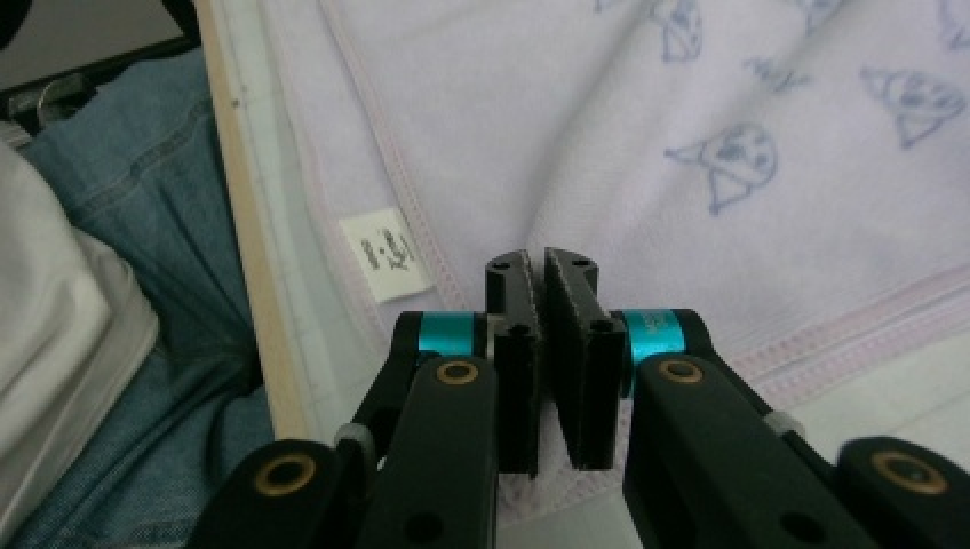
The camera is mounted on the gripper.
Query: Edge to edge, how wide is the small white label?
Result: 1.6 centimetres
